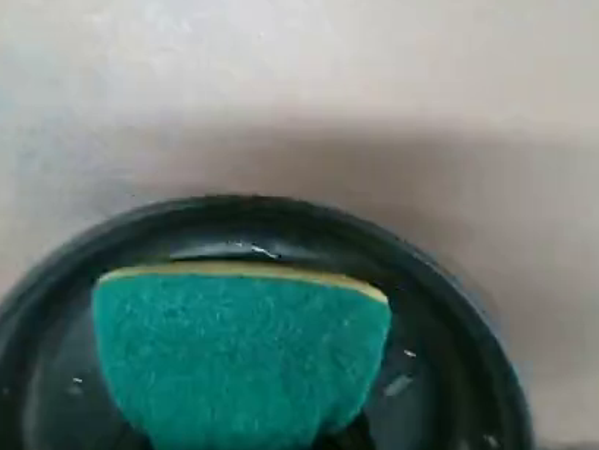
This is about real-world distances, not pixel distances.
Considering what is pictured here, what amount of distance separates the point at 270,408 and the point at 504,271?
8.7cm

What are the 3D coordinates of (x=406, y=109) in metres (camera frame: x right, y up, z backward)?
(0.030, 0.032, -0.160)

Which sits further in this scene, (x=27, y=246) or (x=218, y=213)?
(x=27, y=246)

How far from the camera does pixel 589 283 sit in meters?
0.17

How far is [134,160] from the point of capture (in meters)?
0.16

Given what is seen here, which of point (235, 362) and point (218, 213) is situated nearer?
point (235, 362)

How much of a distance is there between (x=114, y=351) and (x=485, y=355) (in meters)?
0.10

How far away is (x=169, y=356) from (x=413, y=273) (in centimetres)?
6.8

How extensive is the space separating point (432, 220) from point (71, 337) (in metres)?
0.12

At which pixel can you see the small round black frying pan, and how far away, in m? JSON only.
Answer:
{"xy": [451, 390], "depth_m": 0.172}

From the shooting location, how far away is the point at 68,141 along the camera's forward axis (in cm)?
16.2

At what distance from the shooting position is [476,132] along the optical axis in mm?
161

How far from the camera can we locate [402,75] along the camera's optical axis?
158mm

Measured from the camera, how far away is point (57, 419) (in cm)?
17.7

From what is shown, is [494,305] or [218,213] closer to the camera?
[218,213]

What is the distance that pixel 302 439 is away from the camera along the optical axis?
0.12 metres

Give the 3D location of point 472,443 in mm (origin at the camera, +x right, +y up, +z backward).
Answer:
(53, -67, -173)

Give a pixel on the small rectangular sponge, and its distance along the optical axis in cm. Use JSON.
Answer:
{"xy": [236, 374], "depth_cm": 12.0}

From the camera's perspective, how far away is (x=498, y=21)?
0.507ft
